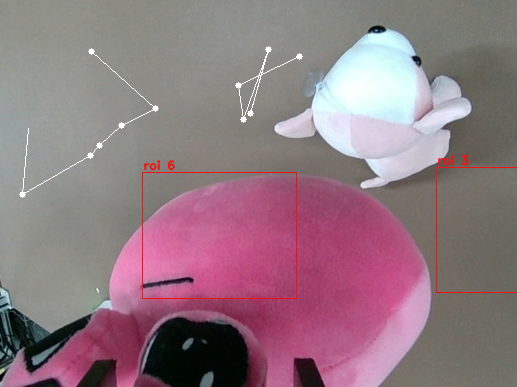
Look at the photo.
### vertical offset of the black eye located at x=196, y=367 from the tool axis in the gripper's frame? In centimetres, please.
Up by 0.4 centimeters.

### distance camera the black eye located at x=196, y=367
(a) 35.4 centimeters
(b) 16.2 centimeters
(b)

